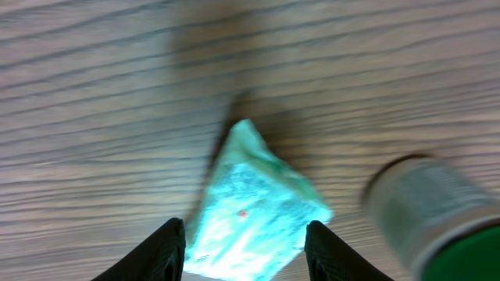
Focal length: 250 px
Slicing the image top to bottom at a point between the green cap @ (467, 261) and the crinkly green packet @ (262, 202), would the crinkly green packet @ (262, 202) be in the right or left half? Left
Using column numbers that increase to the right, is the column of the crinkly green packet @ (262, 202) the smaller number compared with the green cap @ (467, 261)? Yes
If rows were numbered upward starting from the bottom edge, which of the crinkly green packet @ (262, 202) or the green cap @ (467, 261) would be in a higher-numbered row? The crinkly green packet
